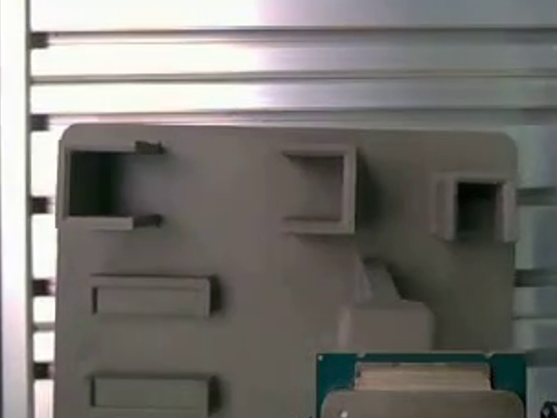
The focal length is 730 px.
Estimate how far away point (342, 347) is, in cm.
21.1
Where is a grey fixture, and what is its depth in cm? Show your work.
Pixel: (252, 264)
Opposite edges: (55, 318), (513, 324)
Size in pixels = sqrt((513 - 55)^2 + (324 - 318)^2) = 458 px
Real size ≈ 21.9 cm
Depth = focal length * real size / size in pixels = 730 * 21.9 / 458 = 34.9 cm
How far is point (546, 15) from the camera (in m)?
0.360
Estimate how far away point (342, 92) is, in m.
0.357
